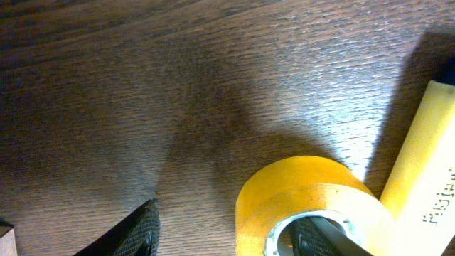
As seen by the hand camera, should the hand move up or down to line up on the yellow highlighter?
(A) down
(B) up
B
How far is the tape roll displaced sideways from the gripper fingers?
(A) left: 26 mm
(B) right: 26 mm
B
Up or down from the gripper's aim in the wrist cam: how far to the tape roll?
(A) down: 24 mm
(B) up: 24 mm
B
what is distance of the tape roll to the camera
(A) 42 mm
(B) 72 mm
(C) 14 mm
(D) 24 mm
B
